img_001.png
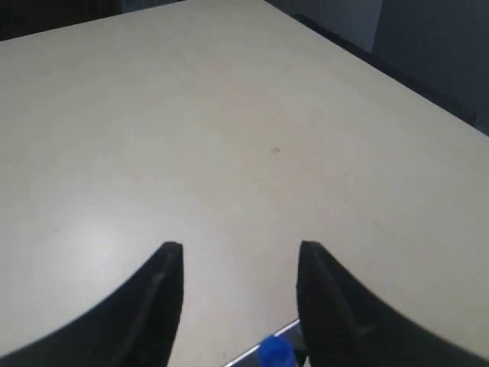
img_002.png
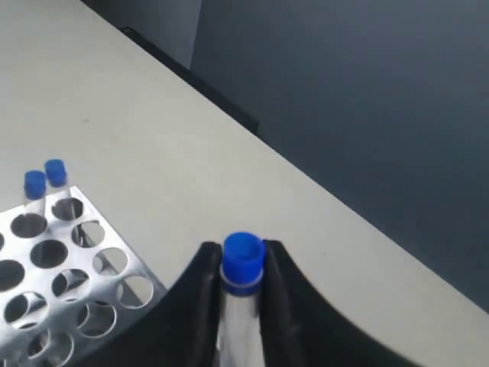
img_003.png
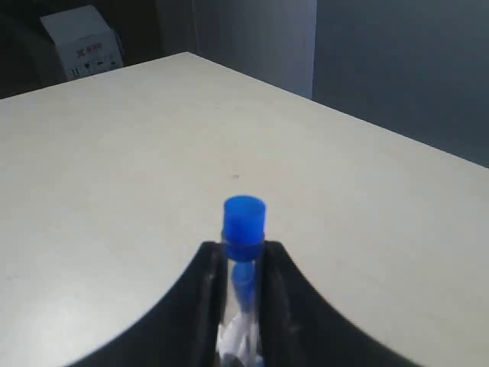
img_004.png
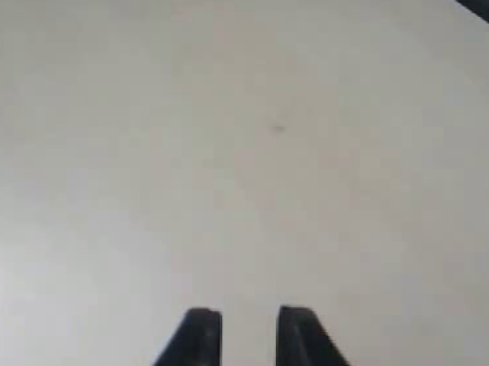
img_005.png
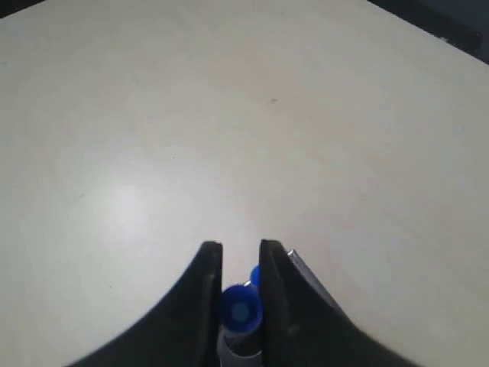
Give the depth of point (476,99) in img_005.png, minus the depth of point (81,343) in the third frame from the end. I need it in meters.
0.119m
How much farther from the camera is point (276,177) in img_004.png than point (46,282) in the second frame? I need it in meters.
0.122m
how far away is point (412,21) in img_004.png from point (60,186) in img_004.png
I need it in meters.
0.282m
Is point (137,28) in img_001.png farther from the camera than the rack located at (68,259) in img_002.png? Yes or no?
yes
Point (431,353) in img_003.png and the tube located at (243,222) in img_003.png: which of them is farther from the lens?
point (431,353) in img_003.png
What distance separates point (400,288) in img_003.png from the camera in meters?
0.279m
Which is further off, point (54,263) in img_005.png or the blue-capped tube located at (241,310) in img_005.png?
point (54,263) in img_005.png
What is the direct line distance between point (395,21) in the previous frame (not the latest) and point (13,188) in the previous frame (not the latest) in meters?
0.291m
